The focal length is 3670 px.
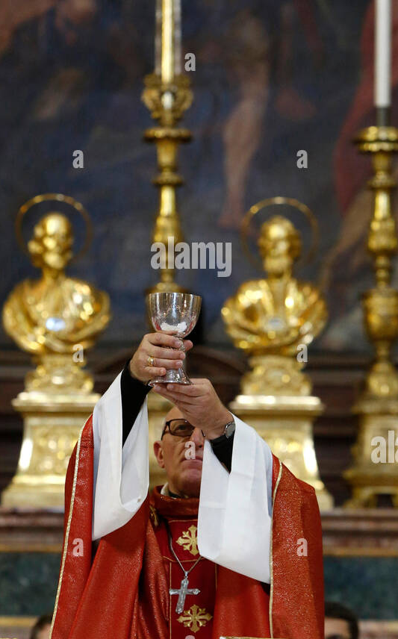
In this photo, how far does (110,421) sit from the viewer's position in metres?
8.73

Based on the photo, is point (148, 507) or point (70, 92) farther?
point (70, 92)

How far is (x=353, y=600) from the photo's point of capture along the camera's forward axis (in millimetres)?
12603

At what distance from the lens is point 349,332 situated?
18471mm

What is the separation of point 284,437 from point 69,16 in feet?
20.8

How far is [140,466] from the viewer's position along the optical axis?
864 cm

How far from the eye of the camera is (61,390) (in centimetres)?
1320

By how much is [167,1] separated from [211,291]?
5.03 metres

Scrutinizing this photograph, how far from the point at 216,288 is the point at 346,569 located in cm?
627

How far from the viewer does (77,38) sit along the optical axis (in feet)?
62.5

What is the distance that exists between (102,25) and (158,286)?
599cm

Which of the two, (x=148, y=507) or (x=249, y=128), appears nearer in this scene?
(x=148, y=507)

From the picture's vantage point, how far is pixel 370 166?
1907 cm

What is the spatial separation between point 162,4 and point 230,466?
5.43 meters

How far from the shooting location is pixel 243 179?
750 inches

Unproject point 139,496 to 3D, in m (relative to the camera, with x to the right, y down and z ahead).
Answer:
(-0.14, 0.41, 8.61)

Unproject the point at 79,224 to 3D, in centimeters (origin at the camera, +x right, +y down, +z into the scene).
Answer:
(-62, -49, 1895)

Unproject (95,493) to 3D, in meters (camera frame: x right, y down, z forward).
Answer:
(-0.25, 0.41, 8.74)

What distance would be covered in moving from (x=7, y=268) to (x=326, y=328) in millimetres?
1664

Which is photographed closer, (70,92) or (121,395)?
(121,395)

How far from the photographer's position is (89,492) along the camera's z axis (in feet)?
28.5
